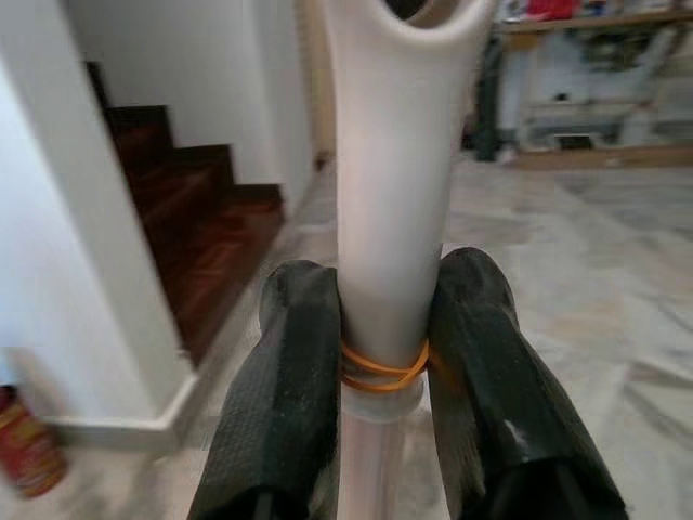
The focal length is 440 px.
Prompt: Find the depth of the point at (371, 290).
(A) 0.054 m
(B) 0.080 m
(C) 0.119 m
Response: (B) 0.080 m

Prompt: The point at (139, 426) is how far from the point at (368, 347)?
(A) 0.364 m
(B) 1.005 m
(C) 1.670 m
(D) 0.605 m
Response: (B) 1.005 m

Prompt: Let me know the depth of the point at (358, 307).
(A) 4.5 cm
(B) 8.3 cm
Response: (B) 8.3 cm

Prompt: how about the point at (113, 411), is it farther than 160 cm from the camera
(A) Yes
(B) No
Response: (B) No

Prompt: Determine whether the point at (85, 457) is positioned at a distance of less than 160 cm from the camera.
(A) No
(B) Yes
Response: (B) Yes

